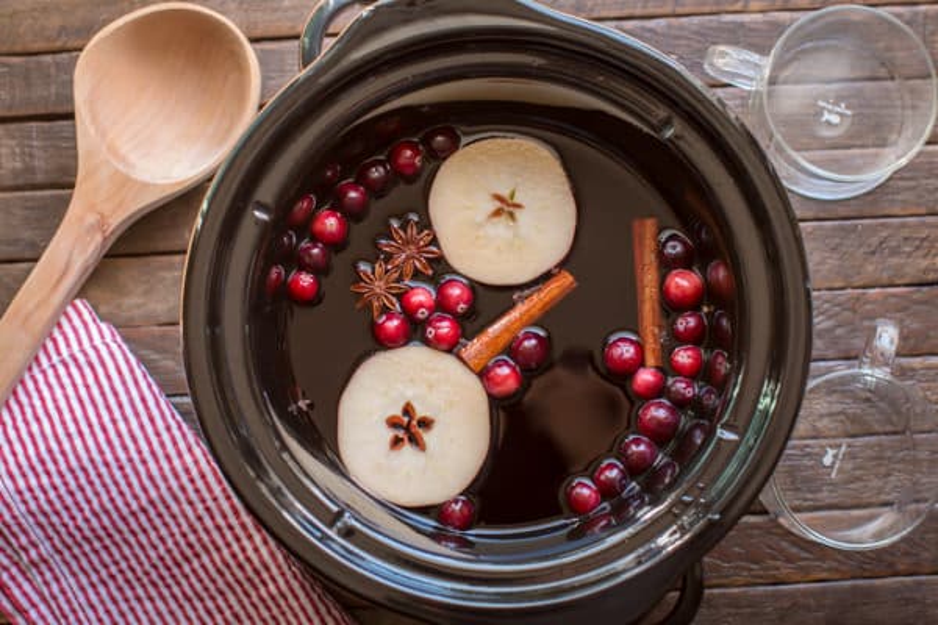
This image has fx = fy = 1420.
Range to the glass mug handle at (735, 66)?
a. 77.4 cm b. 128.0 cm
a
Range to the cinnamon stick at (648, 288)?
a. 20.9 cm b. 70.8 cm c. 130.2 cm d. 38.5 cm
b
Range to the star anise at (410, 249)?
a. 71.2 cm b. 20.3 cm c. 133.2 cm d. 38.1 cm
a
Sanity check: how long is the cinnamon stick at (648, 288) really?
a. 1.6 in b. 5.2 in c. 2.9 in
c
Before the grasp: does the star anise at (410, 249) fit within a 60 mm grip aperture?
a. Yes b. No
a
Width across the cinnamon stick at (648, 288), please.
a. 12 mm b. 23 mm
a
